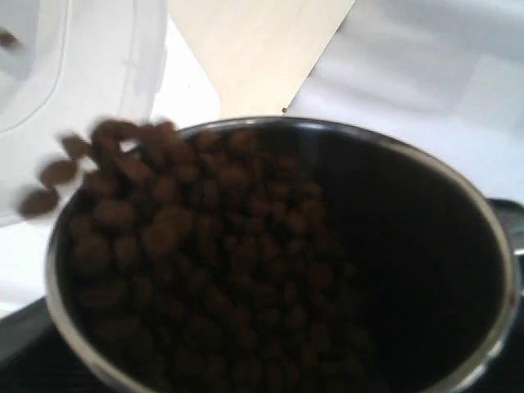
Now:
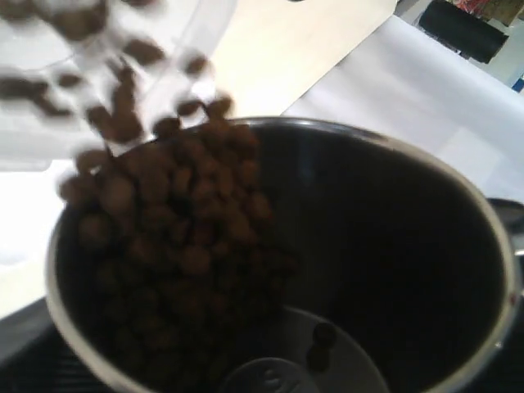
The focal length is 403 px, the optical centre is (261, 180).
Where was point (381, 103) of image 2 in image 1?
[392, 57]
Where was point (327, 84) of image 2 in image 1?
[332, 54]
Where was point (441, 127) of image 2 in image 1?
[462, 62]
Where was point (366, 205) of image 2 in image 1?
[351, 170]
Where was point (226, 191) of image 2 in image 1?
[206, 195]
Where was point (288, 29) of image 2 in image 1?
[274, 12]
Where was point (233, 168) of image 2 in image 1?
[208, 170]
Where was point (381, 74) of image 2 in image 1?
[386, 27]
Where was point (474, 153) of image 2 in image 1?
[504, 79]
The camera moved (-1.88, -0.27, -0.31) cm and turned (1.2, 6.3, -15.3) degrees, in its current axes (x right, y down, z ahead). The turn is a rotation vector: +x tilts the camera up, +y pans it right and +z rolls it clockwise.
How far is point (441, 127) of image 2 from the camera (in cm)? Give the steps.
Match in image 1: (462, 62)
Lens distortion: small
With the camera's turn undone = (462, 62) rotated by (-1.2, -6.3, 15.3) degrees = (430, 125)
Parallax in x = 430 - 441 = -11 px
Pixels from centre = 430 - 261 = 169 px
Depth = (focal length * move right - pixels from centre * move ahead) / parallax = (403 * (-1.88) - 169 * (-0.31)) / (-11) = (-757.64 - (-52.39)) / (-11) = -705.25 / (-11) = 64.1 cm
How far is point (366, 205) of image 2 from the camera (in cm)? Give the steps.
Match in image 1: (351, 170)
Lens distortion: small
With the camera's turn undone = (351, 170) rotated by (-1.2, -6.3, 15.3) degrees = (304, 196)
Parallax in x = 304 - 366 = -62 px
Pixels from centre = 304 - 261 = 43 px
Depth = (focal length * move right - pixels from centre * move ahead) / parallax = (403 * (-1.88) - 43 * (-0.31)) / (-62) = (-757.64 - (-13.33)) / (-62) = -744.31 / (-62) = 12.0 cm
